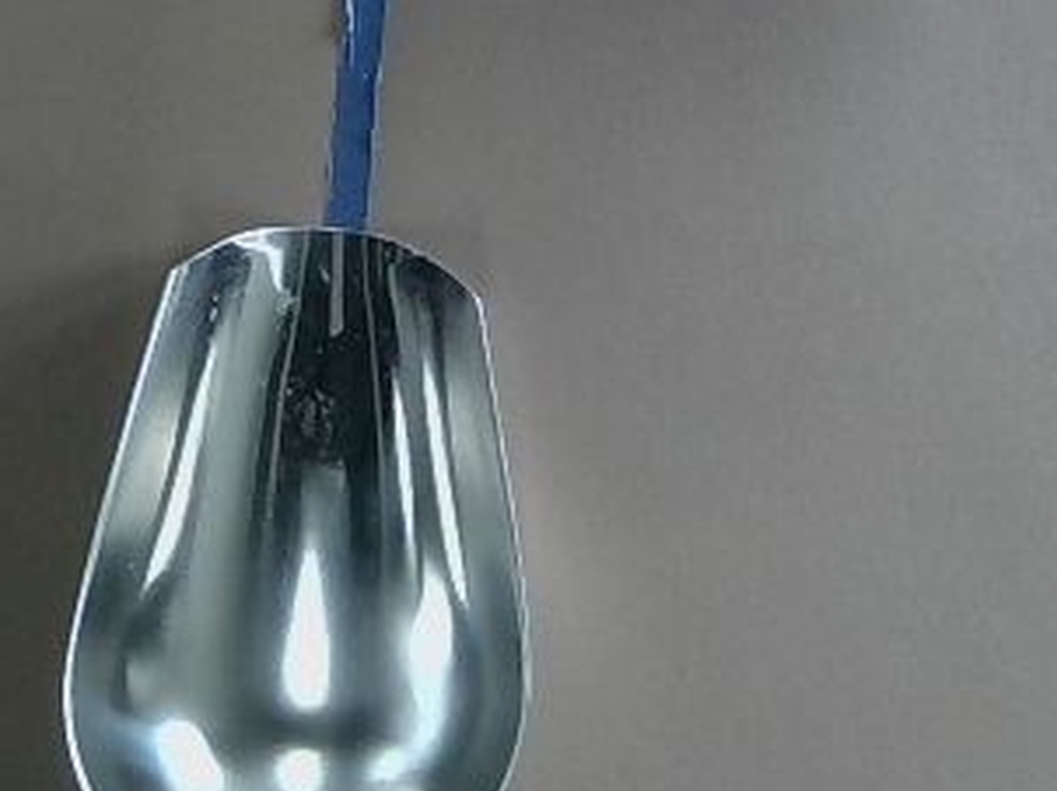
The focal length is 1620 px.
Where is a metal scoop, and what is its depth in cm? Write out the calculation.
Location: (295, 663)
Edge pixels: (75, 631), (514, 736)
Span in the image = √((514 − 75)² + (736 − 631)²) = 451 px
Real span ≈ 9.6 cm
Depth = focal length × real span ÷ span in the image = 1620 × 9.6 ÷ 451 = 34.5 cm
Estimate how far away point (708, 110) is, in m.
0.374
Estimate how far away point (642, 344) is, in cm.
37.6
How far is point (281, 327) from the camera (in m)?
0.363
